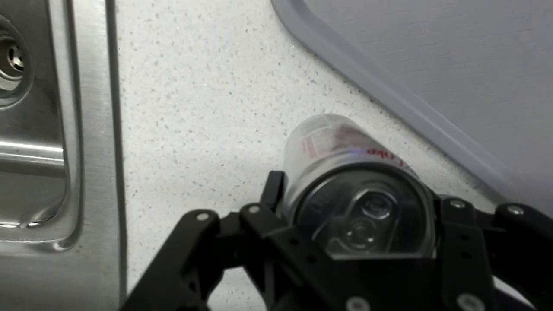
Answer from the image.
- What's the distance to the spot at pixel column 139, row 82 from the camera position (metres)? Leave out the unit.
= 0.240
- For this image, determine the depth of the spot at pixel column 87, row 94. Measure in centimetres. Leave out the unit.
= 24.0
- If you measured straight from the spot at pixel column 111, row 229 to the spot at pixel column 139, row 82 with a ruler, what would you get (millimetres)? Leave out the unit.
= 130
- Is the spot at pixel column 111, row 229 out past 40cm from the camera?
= Nope
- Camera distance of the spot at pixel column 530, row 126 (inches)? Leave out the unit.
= 9.6
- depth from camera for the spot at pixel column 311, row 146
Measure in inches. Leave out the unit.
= 5.6
